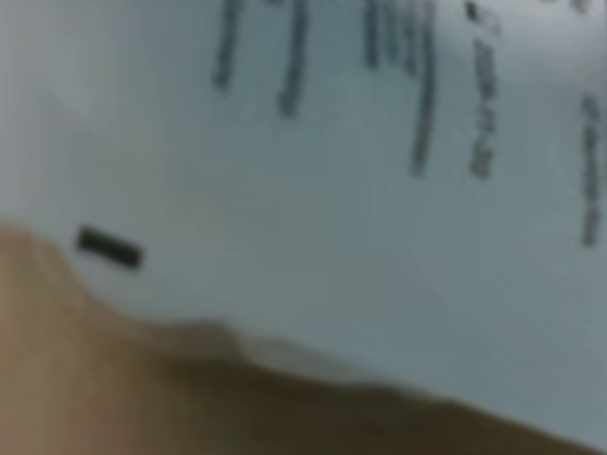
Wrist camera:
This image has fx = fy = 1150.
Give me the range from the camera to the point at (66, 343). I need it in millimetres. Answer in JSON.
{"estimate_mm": 114}
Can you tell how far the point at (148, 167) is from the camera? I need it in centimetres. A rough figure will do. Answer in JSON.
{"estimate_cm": 9}
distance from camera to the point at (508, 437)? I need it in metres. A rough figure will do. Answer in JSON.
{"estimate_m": 0.12}
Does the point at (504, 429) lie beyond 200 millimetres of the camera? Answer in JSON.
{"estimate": false}
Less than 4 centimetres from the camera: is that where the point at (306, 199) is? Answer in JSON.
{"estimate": false}
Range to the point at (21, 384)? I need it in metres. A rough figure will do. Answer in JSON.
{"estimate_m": 0.11}
